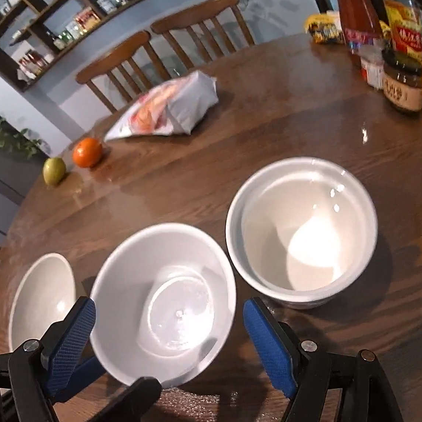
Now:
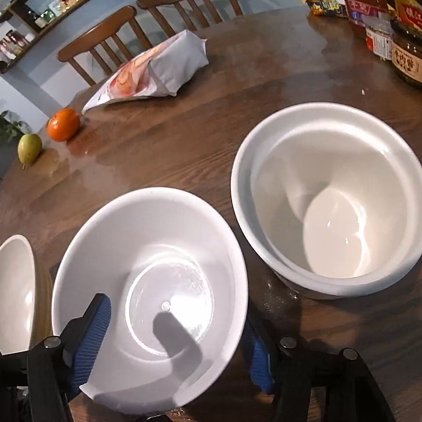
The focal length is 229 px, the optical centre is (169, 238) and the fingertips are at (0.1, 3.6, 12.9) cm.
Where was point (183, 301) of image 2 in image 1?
[192, 310]
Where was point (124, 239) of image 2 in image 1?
[146, 263]
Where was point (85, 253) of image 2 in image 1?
[115, 274]
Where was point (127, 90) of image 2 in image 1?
[147, 127]
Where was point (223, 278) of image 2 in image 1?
[222, 293]
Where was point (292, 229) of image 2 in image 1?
[277, 255]
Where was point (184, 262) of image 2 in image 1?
[194, 280]
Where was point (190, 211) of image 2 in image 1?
[198, 242]
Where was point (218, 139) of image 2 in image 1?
[225, 177]
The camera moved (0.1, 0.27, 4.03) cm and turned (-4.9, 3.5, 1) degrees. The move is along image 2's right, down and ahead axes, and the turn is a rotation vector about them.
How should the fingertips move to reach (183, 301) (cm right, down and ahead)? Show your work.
Match in image 1: (192, 310)
Lens distortion: too large to triangulate
Estimated depth ≈ 13.2 cm
Right of the camera ≈ 0.8 cm
Down from the camera ≈ 3.8 cm
From the fingertips = (right, down, depth) - fingertips = (0.8, 3.8, 13.2) - (0.1, 3.6, 12.9) = (0.7, 0.2, 0.3) cm
Is that point where the fingertips would close? yes
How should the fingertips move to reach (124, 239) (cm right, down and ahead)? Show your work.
Match in image 1: (146, 263)
Lens distortion: too large to triangulate
Estimated depth ≈ 14.3 cm
Right of the camera = (x - centre x) · depth / focal length = (124 - 169) · 14.3 / 229 = -2.8 cm
Down from the camera = (y - centre y) · depth / focal length = (239 - 238) · 14.3 / 229 = 0.1 cm
From the fingertips = (right, down, depth) - fingertips = (-2.8, 0.1, 14.3) - (0.1, 3.6, 12.9) = (-2.9, -3.5, 1.4) cm
Is that point where the fingertips would close? no
